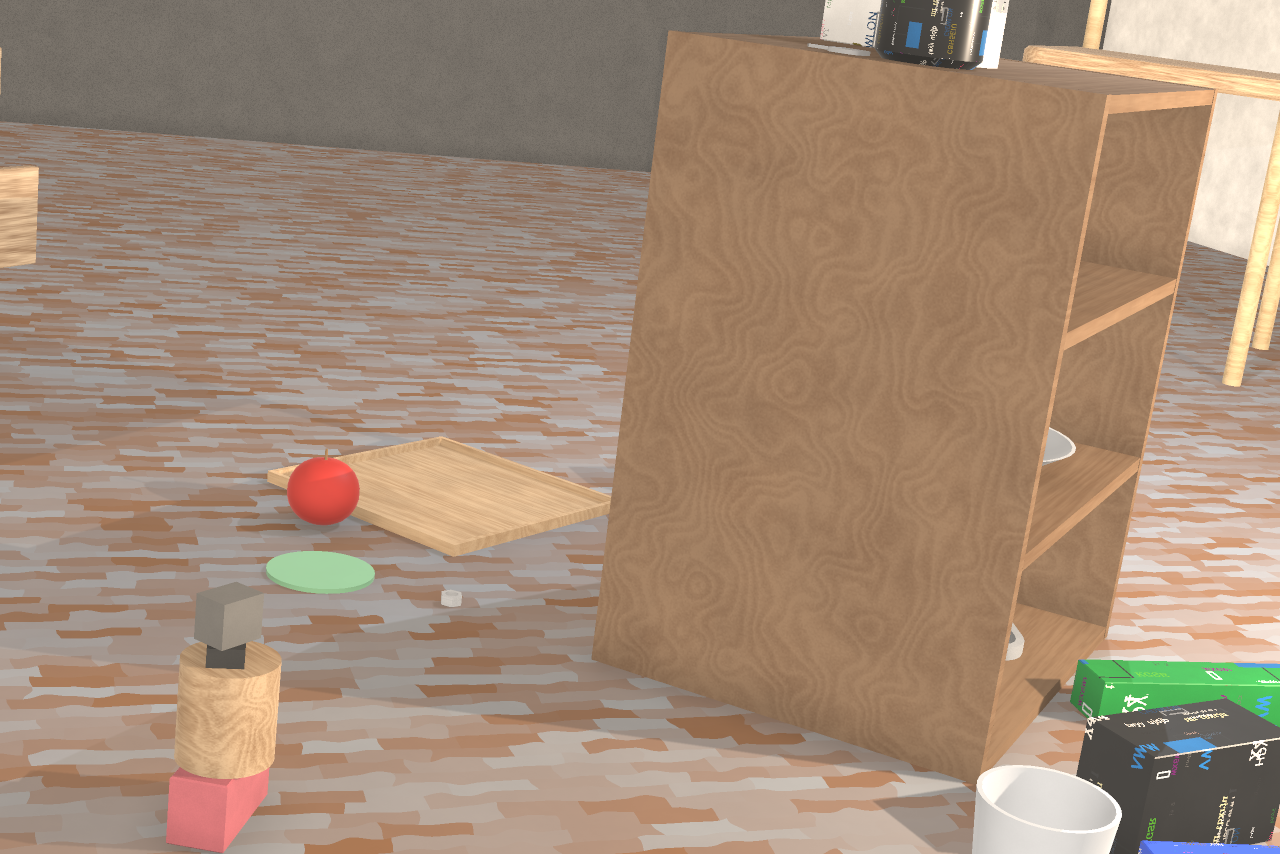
From the camera's point of view, which is nearer: the tray at pixel (460, 495) or the key at pixel (841, 50)? Reply in plain English.
Answer: The key is closer.
what is distance of the cylinder at pixel (227, 713) to the camera
Report lengths in inches. A rough figure will do. Reply in plain English.
Answer: 40 inches from the camera.
Answer this for the image: pixel (1185, 305) closer to the camera than pixel (1129, 827)? Write 1 for yes and 0 for no.
Answer: 0
Is pixel (1167, 751) at a shallower depth than pixel (1160, 699)? Write 1 for yes and 0 for no.
Answer: 1
Estimate, in the real 3D scene, the distance from the tray at pixel (460, 495) to the key at pixel (841, 50). Report lengths in inches. A rough figure will do. Reply in plain English.
Answer: 26 inches or so.
If you stretched a string from pixel (1167, 751) straight to the box at pixel (1186, 773), how long would it be, in inches? A rough figure will do. Reply in plain English.
Answer: Just about 1 inch.
The cylinder at pixel (227, 713) is how far from pixel (639, 346), in inches? A rough figure will do. Reply in plain English.
Answer: Close to 17 inches.
the depth at the box at pixel (1186, 773), in inches? A rough figure will do. Reply in plain English.
Answer: 45 inches.
